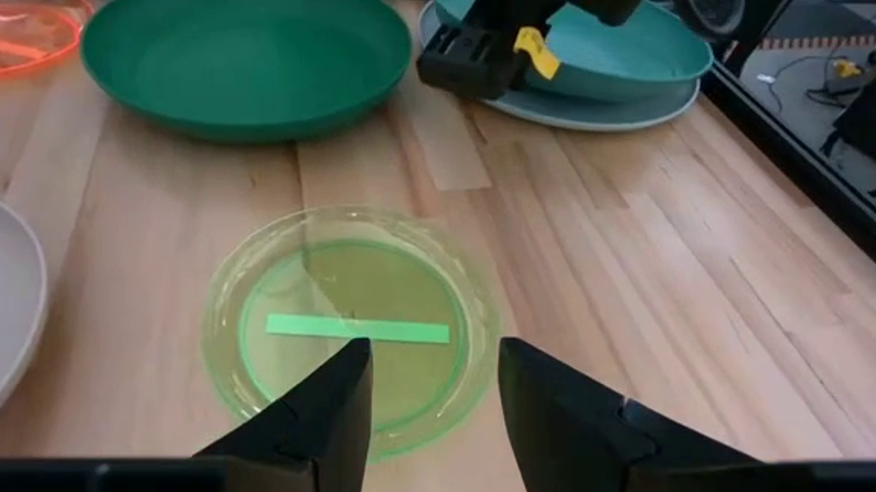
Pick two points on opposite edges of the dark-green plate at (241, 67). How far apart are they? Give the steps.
True span ≈ 22.5 cm
Edges: (86, 67), (406, 67)
Span in the image = 406 − 86 = 320 px
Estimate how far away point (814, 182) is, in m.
0.371
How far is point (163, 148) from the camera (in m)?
0.343
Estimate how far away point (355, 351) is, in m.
0.097
